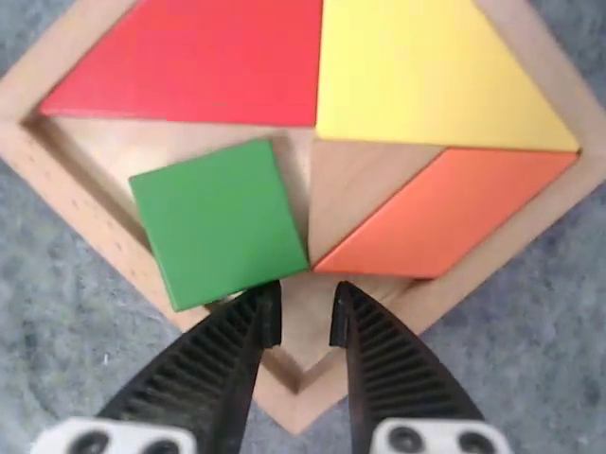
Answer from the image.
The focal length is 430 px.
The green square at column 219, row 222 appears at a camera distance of 12 centimetres.
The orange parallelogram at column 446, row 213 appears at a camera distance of 12 centimetres.
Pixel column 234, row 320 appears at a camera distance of 11 centimetres.
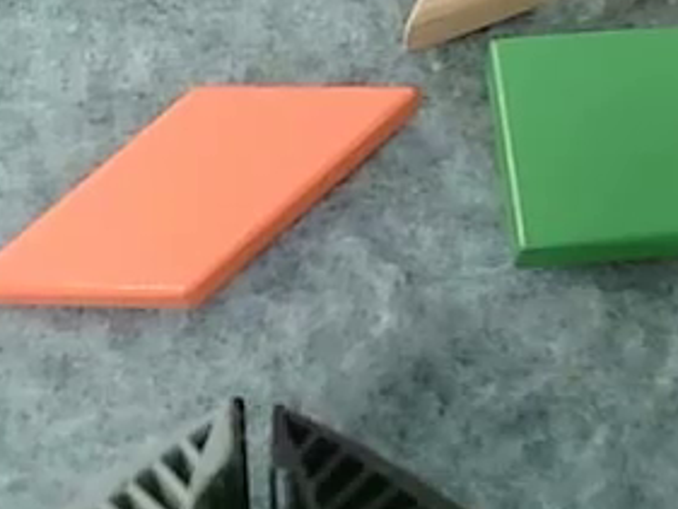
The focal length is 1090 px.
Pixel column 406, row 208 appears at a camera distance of 16 centimetres.
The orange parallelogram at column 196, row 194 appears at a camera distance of 16 centimetres.
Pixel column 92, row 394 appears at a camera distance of 15 centimetres.
